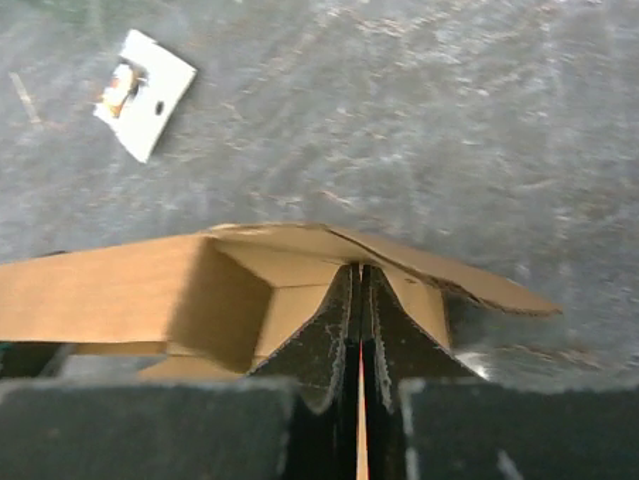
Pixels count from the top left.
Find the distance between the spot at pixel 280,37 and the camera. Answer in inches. 9.2 inches.
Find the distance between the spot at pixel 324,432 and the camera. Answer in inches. 1.8 inches.
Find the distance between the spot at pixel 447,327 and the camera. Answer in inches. 6.8 inches.
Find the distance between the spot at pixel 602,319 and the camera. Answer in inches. 5.7 inches.
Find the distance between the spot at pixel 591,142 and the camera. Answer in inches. 5.9 inches.
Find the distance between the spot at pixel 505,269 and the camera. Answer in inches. 6.4 inches.
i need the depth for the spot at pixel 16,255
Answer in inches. About 14.1 inches.
